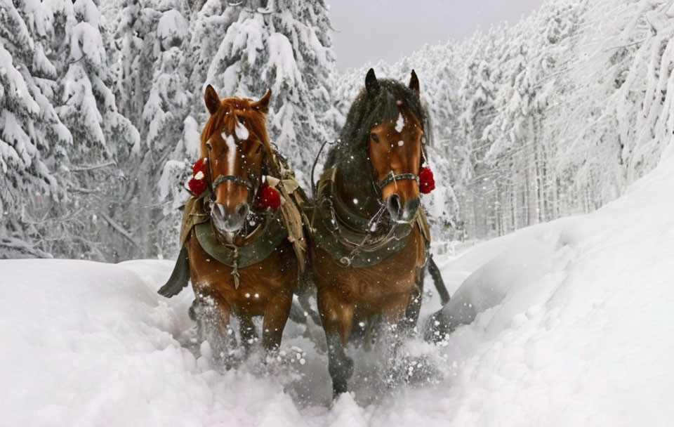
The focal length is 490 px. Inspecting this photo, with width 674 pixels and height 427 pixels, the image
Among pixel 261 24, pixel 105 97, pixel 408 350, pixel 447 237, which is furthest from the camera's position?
pixel 447 237

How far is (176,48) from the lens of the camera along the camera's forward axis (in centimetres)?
1527

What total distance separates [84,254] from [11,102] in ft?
18.6

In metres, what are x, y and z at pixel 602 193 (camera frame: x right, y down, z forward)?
(7.54, -0.57, 13.89)

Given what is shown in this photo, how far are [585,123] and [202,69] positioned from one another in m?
11.0

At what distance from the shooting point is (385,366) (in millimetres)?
4141

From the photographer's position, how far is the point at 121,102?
1647cm

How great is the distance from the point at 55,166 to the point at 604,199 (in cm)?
1474

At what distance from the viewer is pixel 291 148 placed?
10.9 meters

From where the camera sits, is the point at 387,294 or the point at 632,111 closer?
the point at 387,294

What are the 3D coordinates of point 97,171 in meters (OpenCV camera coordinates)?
(-7.25, -1.29, 14.78)

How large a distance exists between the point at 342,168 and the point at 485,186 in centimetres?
3766

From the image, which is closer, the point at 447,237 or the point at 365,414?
the point at 365,414

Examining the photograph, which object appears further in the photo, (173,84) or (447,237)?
(447,237)

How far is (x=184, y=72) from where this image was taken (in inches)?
613

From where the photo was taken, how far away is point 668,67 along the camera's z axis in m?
8.18

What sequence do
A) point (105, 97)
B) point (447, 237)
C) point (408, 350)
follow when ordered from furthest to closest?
point (447, 237) > point (105, 97) > point (408, 350)

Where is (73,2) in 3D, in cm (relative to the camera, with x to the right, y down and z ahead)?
(-668, -534, 1238)

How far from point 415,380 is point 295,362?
129 cm

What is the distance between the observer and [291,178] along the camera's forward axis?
483cm

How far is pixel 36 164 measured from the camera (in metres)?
9.49

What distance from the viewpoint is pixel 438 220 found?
1223cm

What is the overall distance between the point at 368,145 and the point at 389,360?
181 cm
